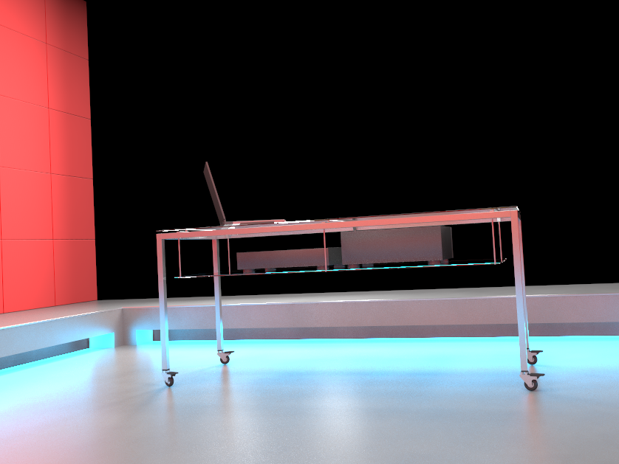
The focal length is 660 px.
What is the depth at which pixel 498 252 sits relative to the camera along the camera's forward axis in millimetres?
4402

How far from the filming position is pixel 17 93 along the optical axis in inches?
187

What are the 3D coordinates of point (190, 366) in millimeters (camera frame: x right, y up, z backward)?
(-611, -695, -3424)

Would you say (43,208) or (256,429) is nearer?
(256,429)

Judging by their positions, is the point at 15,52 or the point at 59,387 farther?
the point at 15,52

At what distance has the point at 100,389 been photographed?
2954 millimetres

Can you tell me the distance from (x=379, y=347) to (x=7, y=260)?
2659mm

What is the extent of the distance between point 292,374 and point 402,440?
1.19 metres

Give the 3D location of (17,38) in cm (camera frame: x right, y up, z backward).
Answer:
(-210, 139, -476)

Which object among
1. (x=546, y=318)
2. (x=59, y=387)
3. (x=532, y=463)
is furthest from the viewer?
(x=546, y=318)

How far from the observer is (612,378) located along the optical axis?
8.36 feet

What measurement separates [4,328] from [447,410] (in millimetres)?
2412

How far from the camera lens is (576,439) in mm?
1809

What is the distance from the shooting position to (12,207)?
183 inches

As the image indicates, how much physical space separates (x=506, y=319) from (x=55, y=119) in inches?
144

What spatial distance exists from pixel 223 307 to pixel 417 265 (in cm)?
182

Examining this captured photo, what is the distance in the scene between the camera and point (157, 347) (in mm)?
4243

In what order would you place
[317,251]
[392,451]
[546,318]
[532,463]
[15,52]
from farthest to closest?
[15,52]
[546,318]
[317,251]
[392,451]
[532,463]

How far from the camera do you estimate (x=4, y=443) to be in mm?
2140

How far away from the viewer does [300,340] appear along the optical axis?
4.16 metres

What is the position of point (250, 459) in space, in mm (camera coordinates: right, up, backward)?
(-162, -625, -1813)

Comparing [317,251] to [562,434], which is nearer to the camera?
[562,434]

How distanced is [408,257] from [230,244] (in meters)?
2.55
